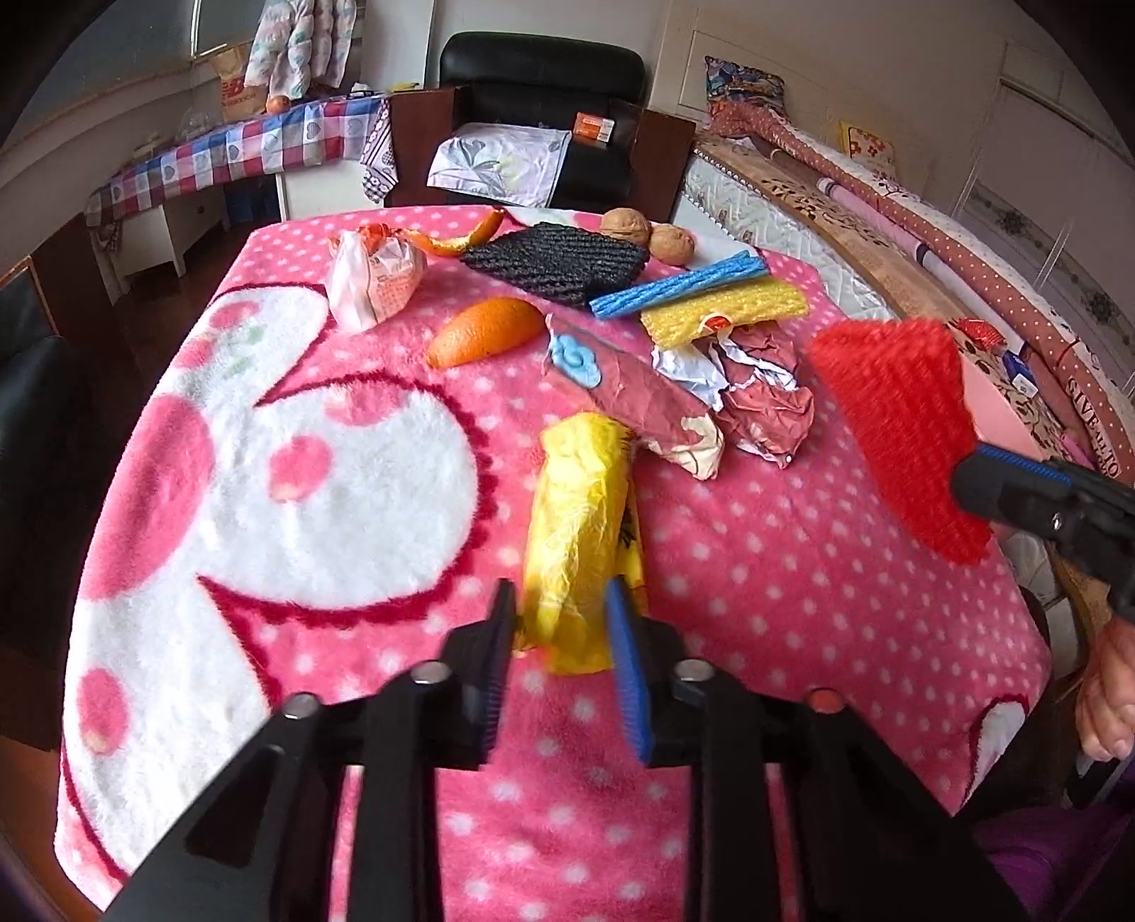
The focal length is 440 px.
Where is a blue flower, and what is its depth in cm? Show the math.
Location: (573, 357)
Edge pixels: (550, 342), (601, 378)
Size in the image = √((601 − 550)² + (378 − 342)²) = 62 px
Real size ≈ 2.5 cm
Depth = focal length × real size / size in the image = 440 × 2.5 / 62 = 17.7 cm
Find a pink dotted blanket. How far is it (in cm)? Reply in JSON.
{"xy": [317, 503], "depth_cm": 14.3}
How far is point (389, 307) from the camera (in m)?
0.204
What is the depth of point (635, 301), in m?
0.194
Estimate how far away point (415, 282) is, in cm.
20.4
